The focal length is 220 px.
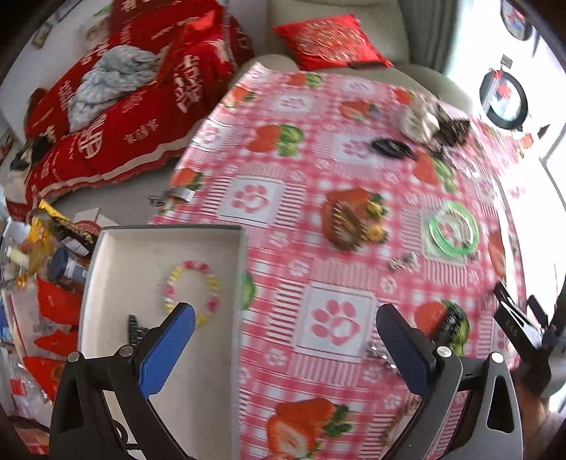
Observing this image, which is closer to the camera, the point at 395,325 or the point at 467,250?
the point at 395,325

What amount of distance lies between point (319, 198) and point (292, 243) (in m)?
0.07

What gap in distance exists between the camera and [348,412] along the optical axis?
15.8 centimetres

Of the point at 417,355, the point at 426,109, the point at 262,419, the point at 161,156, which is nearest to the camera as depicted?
the point at 417,355

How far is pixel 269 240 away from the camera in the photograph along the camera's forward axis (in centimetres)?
24.3

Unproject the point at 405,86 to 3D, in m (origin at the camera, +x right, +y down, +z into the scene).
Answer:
(0.429, -0.552, 0.543)

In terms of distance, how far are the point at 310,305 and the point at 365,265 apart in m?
0.07

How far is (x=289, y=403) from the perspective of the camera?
0.551 feet

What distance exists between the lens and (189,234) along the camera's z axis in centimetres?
22.5

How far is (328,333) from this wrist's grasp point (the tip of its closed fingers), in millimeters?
94

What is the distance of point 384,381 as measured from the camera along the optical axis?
16.7 centimetres

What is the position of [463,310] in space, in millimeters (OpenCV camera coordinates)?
(209, 81, 183)

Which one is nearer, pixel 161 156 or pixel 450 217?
pixel 450 217

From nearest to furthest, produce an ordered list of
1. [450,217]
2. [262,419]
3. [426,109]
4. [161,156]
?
[262,419], [450,217], [426,109], [161,156]

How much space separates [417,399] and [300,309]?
167 mm

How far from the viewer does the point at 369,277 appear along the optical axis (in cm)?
21.4

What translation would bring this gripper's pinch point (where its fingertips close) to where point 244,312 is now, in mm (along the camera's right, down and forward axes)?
(-42, 37, 81)

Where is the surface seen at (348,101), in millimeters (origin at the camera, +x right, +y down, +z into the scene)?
(127, -282, 359)

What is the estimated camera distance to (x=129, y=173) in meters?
0.98

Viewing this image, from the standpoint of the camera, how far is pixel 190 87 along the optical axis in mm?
657

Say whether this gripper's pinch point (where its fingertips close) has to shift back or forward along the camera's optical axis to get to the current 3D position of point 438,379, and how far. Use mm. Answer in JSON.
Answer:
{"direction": "back", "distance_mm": 82}

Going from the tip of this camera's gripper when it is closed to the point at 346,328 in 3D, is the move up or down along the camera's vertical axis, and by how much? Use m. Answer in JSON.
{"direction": "down", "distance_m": 0.050}

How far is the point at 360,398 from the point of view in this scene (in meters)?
0.16

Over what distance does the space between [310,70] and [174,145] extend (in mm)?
717

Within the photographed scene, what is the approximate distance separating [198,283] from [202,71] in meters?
0.84

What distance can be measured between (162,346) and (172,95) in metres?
1.00

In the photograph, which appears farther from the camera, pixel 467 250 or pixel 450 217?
pixel 450 217
